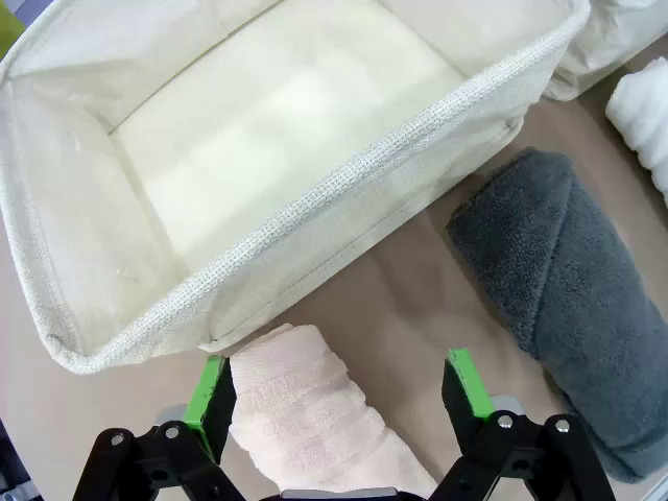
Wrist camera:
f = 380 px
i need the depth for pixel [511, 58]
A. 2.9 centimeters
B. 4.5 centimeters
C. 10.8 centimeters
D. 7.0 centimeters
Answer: C
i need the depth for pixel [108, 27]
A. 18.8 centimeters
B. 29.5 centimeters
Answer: A
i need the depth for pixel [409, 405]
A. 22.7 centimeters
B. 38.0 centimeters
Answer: A
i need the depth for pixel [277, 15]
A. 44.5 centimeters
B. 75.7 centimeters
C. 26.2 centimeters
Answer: C
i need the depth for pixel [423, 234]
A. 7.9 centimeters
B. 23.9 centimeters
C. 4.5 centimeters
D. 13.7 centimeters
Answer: B
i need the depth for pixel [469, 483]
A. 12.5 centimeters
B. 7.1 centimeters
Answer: B
